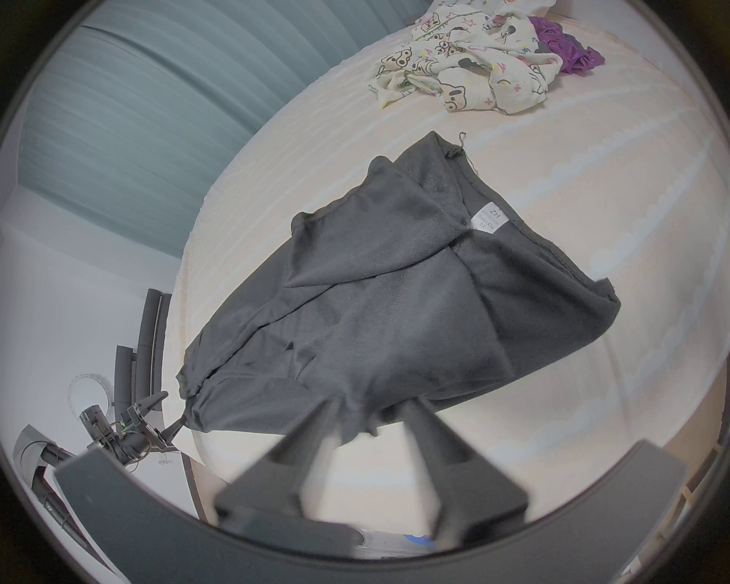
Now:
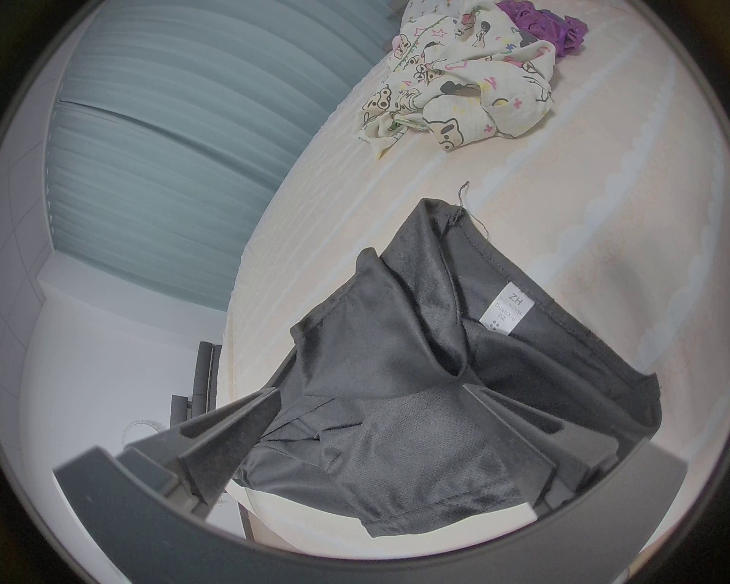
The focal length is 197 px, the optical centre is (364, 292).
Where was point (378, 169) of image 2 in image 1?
[380, 115]
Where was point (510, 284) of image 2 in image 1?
[491, 203]
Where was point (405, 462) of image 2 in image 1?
[392, 346]
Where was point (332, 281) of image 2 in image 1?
[318, 202]
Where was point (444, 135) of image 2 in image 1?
[451, 96]
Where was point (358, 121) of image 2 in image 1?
[372, 71]
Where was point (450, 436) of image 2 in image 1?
[439, 311]
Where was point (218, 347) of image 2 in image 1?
[167, 295]
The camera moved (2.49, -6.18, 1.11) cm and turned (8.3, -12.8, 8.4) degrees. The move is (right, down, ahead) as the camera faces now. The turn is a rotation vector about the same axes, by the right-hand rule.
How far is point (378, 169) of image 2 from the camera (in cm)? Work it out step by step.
Match in image 1: (380, 115)
Lens distortion: too large to triangulate
Depth by eye: about 26.4 cm
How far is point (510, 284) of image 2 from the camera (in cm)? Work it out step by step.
Match in image 1: (491, 203)
Lens distortion: too large to triangulate
Depth by eye: about 10.5 cm
